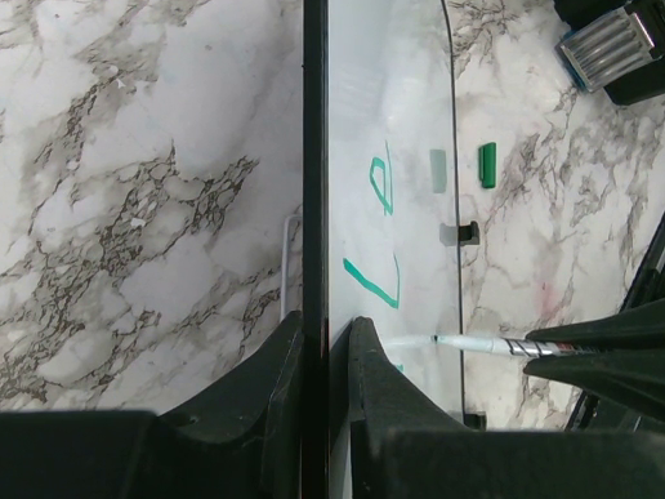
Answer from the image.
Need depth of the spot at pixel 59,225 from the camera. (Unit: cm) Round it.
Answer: 29
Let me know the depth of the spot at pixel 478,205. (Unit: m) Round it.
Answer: 0.45
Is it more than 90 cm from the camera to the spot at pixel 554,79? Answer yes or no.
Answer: No.
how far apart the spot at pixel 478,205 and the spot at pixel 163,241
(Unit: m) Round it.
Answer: 0.28
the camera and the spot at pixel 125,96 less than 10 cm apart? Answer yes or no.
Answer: No.
